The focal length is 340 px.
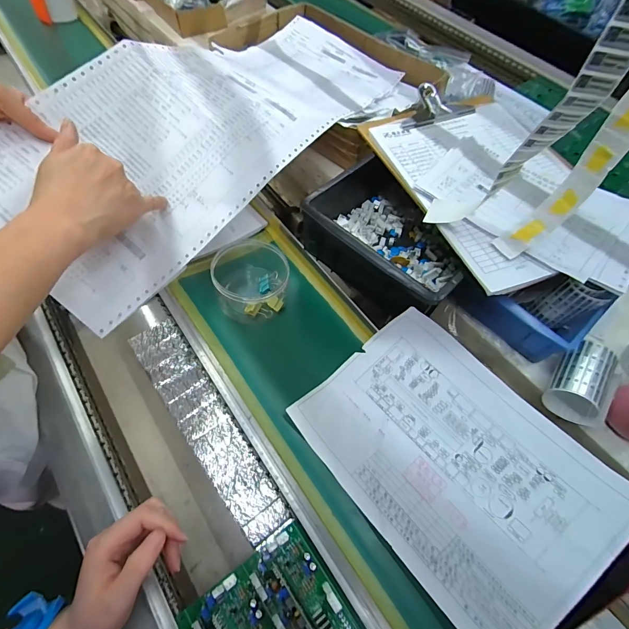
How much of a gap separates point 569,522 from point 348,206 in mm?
443

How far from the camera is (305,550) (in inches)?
12.71

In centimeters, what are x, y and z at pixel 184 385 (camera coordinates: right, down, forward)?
(-19.7, 10.9, 49.7)

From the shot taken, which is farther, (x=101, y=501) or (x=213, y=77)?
(x=213, y=77)

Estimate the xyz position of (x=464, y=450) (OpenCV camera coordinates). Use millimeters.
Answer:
(159, 147, 362)

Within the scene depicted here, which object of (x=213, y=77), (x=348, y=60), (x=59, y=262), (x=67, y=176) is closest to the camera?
(x=59, y=262)

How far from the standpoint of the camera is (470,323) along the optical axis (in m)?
0.440

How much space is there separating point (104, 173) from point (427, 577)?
48.1cm

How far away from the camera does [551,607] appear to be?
0.284 m

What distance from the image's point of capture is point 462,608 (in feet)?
0.973

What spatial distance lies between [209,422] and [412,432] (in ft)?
0.914

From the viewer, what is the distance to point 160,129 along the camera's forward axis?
1.383 feet

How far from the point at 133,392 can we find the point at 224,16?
810 mm

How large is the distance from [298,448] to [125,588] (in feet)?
0.626

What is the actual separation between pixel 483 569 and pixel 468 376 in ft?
0.608

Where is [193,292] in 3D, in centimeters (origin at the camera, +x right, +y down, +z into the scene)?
(-17.0, -2.8, 46.9)

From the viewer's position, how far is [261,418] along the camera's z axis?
1.242ft

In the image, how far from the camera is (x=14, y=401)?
32.1cm

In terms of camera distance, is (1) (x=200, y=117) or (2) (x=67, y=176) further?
(1) (x=200, y=117)

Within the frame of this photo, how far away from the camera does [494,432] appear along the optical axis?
367 millimetres

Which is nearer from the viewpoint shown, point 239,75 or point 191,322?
point 191,322

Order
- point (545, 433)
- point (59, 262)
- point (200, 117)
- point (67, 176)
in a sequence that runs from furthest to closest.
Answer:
1. point (200, 117)
2. point (545, 433)
3. point (67, 176)
4. point (59, 262)

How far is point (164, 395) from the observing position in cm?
48.7
